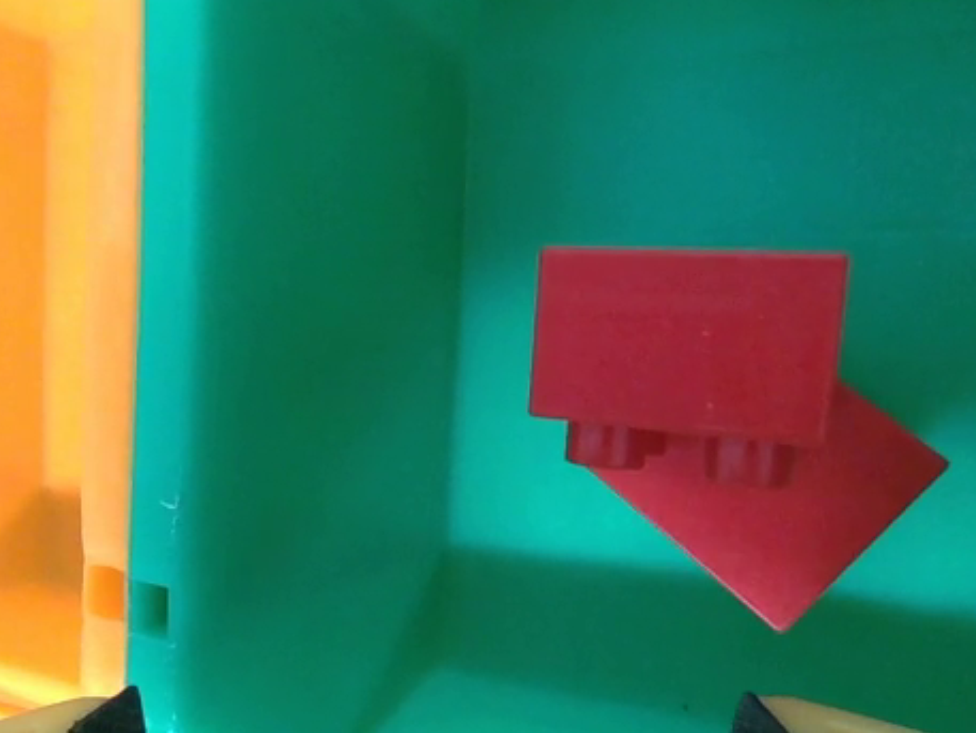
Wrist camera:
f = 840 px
Prompt: I'm about to grab the red plastic brick near (656, 338). How wide is it? Answer in cm.
Response: 2.2

Prompt: Which of the green open-topped plastic bin and the red plastic brick near (656, 338) is at the greater distance from the camera?
Response: green open-topped plastic bin

Prompt: The red plastic brick near (656, 338) length? Answer in cm.
Response: 3.6

